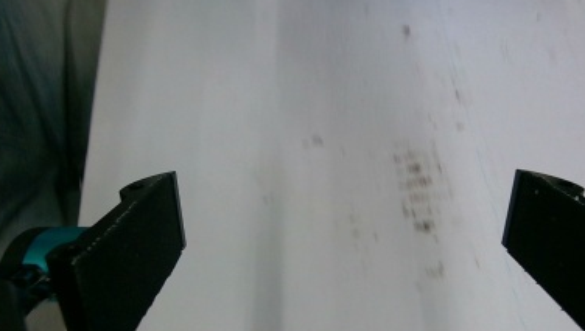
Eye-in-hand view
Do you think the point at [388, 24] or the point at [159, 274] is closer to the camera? The point at [159, 274]
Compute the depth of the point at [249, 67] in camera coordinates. About 27.5 cm
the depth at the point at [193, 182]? About 24.0 cm
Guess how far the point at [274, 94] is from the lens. About 27.0 cm
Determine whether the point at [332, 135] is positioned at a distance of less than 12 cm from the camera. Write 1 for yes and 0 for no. 0
